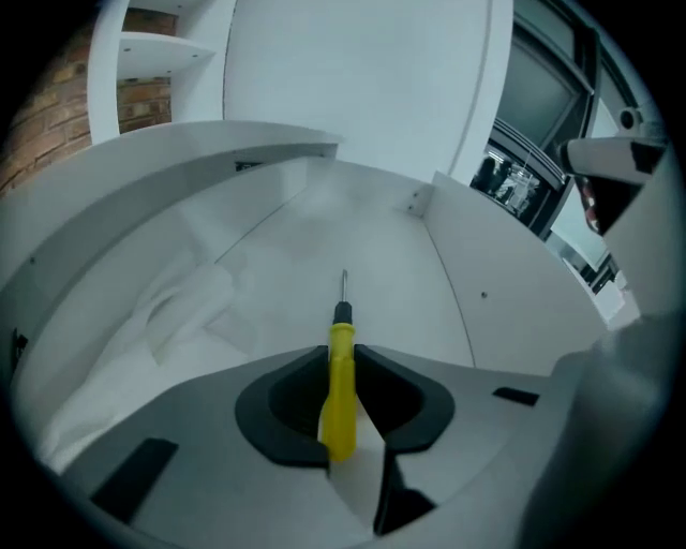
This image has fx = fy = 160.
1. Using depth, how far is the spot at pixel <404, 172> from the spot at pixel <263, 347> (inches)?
It comes to 27.7 inches.
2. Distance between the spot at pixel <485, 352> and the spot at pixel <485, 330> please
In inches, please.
Around 0.8 inches.
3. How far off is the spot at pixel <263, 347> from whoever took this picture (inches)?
Approximately 4.2 inches.
